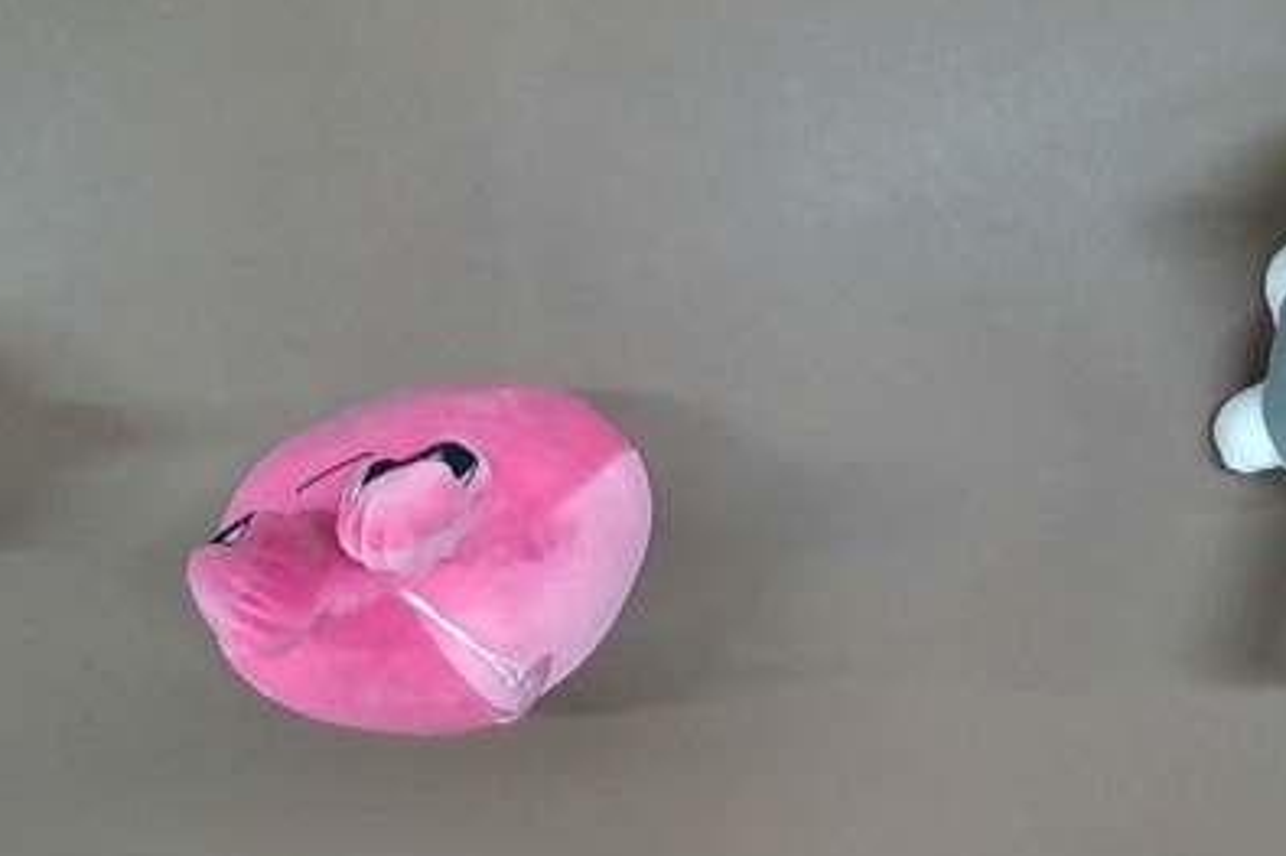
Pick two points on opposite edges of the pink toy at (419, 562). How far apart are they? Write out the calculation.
Actual size ≈ 14.3 cm
Opposite edges: (419, 388), (419, 733)
Apparent size = 733 − 388 = 345 px
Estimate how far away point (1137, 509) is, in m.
0.611
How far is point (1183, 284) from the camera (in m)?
0.591
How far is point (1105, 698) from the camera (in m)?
0.629
